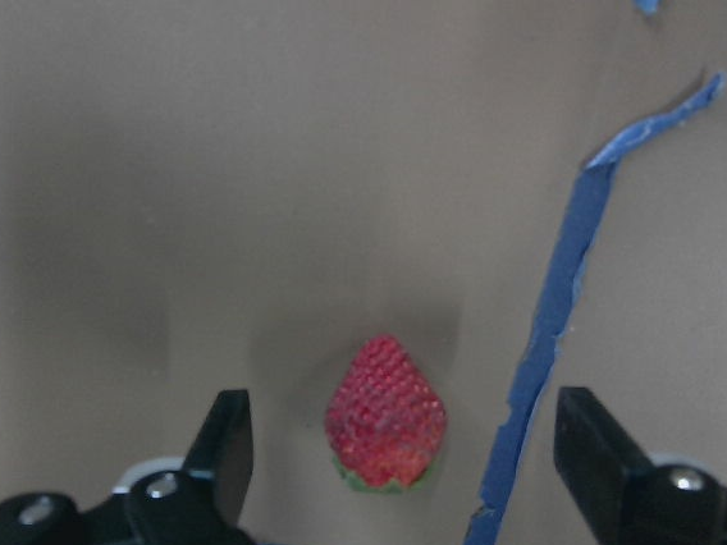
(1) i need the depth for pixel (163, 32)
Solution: 140 millimetres
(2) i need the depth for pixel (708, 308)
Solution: 164 millimetres
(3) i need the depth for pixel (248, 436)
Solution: 146 millimetres
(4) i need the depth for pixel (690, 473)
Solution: 109 millimetres
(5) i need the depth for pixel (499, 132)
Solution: 148 millimetres
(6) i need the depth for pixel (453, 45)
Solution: 142 millimetres
